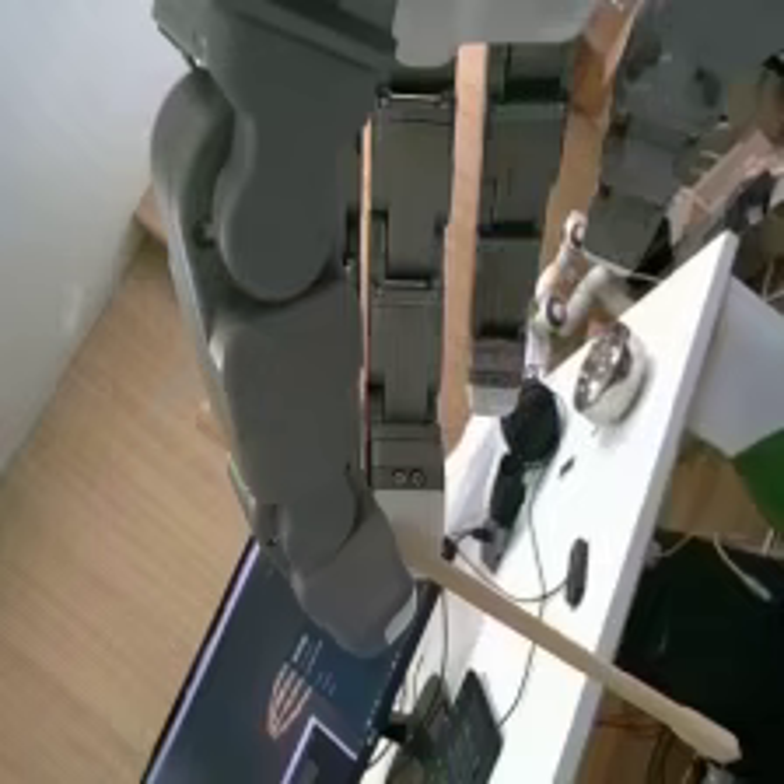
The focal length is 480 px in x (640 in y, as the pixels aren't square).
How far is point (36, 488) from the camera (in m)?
2.411
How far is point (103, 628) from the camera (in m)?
2.319
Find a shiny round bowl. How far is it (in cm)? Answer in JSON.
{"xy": [610, 372], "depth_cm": 63.4}
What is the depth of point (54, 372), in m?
2.442
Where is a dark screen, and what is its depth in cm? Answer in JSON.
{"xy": [246, 691], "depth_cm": 81.0}
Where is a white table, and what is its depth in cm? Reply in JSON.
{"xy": [610, 498], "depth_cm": 57.8}
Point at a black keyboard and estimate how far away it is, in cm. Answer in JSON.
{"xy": [460, 736], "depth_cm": 65.1}
